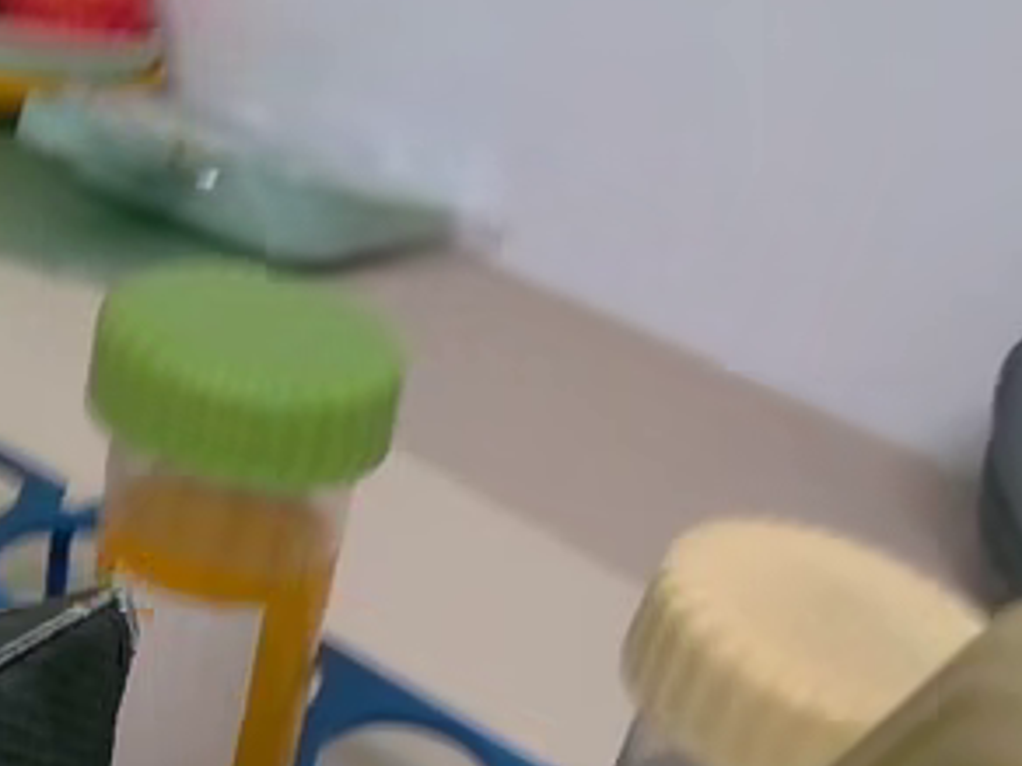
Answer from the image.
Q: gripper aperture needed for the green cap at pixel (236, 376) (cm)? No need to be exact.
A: 3
